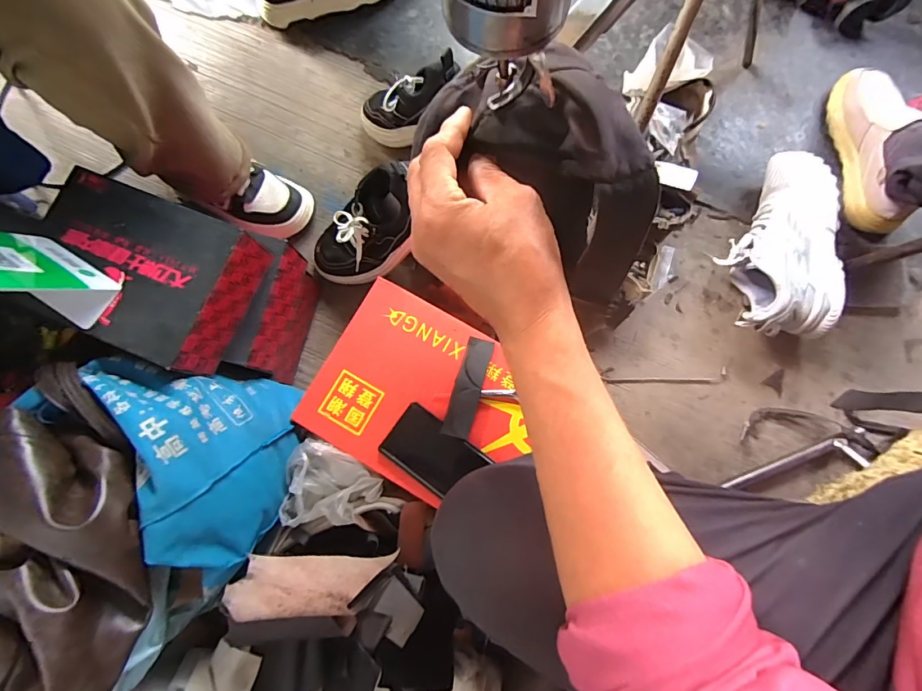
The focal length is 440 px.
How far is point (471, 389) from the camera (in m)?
0.564
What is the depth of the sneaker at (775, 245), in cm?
67.1
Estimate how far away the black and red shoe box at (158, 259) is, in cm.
51.3
